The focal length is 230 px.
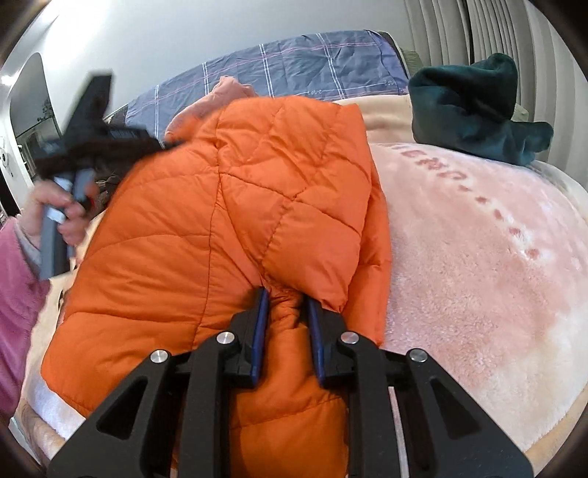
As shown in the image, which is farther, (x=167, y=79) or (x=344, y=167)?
(x=167, y=79)

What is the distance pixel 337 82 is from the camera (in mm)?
832

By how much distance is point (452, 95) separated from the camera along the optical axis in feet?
0.660

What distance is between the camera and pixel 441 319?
0.100 m

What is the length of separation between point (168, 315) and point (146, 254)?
3.6 cm

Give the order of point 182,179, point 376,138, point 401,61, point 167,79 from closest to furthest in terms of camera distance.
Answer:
point 182,179
point 376,138
point 401,61
point 167,79

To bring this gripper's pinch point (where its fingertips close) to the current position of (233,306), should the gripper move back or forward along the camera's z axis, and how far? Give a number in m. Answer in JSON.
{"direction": "back", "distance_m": 0.024}

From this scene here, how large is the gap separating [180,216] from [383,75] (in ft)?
3.649

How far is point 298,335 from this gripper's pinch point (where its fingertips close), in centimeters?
3.7

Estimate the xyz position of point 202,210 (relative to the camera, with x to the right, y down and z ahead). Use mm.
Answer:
(-51, -15, 121)

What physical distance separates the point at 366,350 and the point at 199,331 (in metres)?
0.075

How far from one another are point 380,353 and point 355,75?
1117mm

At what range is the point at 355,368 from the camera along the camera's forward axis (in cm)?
6.4

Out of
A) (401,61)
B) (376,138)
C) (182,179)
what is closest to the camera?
(182,179)

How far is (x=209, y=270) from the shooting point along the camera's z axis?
0.357ft

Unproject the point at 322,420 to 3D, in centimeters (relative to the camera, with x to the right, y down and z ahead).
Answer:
(1.1, 6.5, 6.0)

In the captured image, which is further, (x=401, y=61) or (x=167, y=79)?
(x=167, y=79)

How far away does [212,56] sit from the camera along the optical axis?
88.0 centimetres

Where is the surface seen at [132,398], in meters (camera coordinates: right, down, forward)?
(-0.052, 0.053, 0.045)

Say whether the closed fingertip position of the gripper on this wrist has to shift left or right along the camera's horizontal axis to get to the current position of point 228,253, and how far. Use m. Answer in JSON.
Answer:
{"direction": "left", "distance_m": 0.034}

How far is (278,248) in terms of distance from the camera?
0.362 ft

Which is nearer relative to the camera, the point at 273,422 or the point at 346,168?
the point at 273,422

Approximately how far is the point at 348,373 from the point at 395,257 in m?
0.096

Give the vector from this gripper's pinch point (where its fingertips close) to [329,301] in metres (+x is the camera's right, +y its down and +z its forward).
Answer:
(0.017, -0.007, -0.027)

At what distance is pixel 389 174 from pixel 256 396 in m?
0.217

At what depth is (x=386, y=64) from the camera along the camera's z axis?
770 mm

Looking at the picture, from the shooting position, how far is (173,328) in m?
0.091
